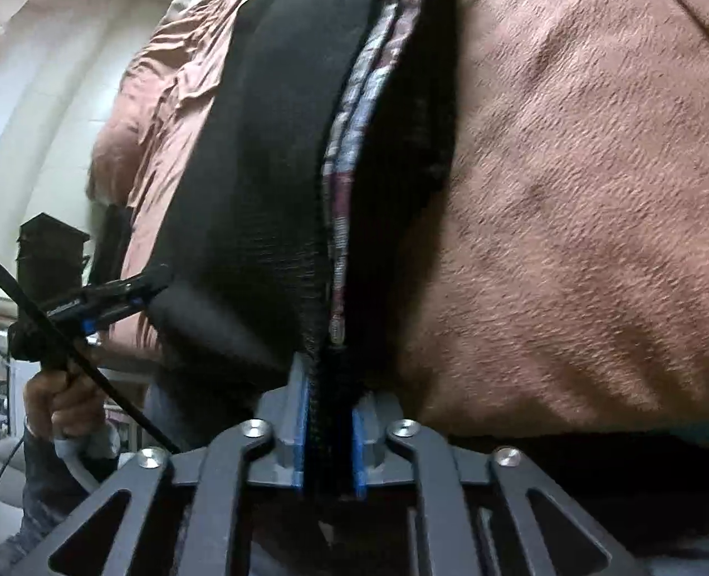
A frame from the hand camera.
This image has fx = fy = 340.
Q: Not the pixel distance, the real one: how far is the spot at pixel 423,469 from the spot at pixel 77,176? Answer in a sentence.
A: The segment joining the spot at pixel 423,469 and the spot at pixel 77,176 has a length of 1436 mm.
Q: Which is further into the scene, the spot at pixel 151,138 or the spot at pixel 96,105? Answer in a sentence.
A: Depth comparison of the spot at pixel 151,138 and the spot at pixel 96,105: the farther is the spot at pixel 96,105.
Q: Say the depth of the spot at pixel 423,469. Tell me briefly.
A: The depth of the spot at pixel 423,469 is 67 mm.
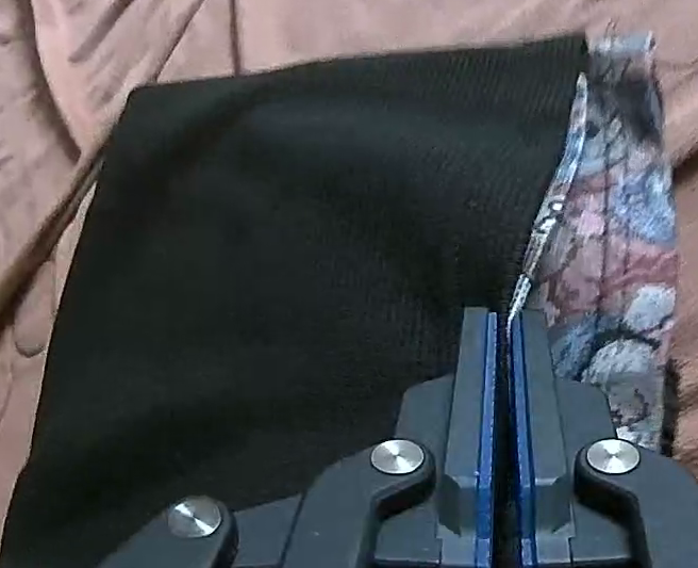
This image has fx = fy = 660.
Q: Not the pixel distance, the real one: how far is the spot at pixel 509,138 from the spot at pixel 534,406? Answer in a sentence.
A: The segment joining the spot at pixel 509,138 and the spot at pixel 534,406 has a length of 88 mm.
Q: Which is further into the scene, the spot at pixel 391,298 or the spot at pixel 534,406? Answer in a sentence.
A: Depth comparison of the spot at pixel 391,298 and the spot at pixel 534,406: the farther is the spot at pixel 391,298.
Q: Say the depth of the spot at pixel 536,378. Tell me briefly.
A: The depth of the spot at pixel 536,378 is 96 mm.
